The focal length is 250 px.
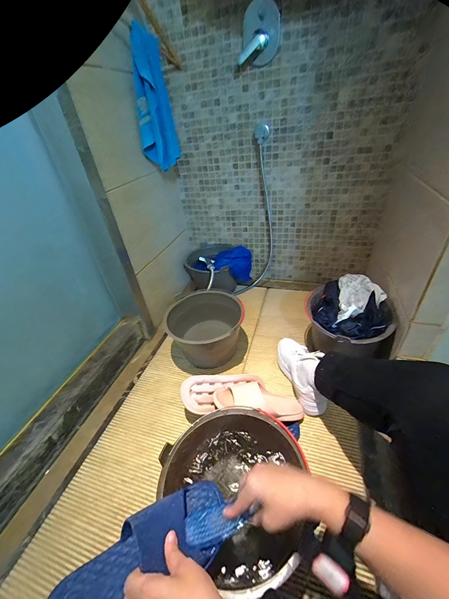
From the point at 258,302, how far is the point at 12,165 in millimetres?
952

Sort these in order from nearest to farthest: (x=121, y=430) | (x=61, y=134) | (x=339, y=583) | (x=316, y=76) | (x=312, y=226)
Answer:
(x=339, y=583) < (x=61, y=134) < (x=121, y=430) < (x=316, y=76) < (x=312, y=226)

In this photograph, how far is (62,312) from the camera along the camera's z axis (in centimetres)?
79.6

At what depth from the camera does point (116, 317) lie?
929 millimetres

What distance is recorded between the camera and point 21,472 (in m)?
0.616

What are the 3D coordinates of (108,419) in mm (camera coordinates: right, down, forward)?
(-362, 374, 777)

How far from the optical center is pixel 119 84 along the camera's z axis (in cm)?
76.4

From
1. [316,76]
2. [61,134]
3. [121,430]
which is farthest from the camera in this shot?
[316,76]

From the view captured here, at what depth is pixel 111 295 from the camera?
899 millimetres

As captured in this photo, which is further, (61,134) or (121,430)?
(121,430)

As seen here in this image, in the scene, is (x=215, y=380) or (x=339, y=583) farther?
(x=215, y=380)

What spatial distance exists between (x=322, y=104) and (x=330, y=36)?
0.166 metres

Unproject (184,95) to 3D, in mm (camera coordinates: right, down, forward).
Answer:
(-162, -826, 1008)

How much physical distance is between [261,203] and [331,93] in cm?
42.7

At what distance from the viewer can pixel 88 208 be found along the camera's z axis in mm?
746

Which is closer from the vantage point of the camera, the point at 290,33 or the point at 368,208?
the point at 290,33

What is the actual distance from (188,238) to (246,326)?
0.584 m

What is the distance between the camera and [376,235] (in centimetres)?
102.5

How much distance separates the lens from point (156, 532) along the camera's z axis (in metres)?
0.365

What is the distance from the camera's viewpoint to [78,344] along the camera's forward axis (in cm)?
83.5

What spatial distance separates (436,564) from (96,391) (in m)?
0.848

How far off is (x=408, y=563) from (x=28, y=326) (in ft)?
3.007

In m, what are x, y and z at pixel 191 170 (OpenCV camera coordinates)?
(-0.147, -0.578, 1.117)
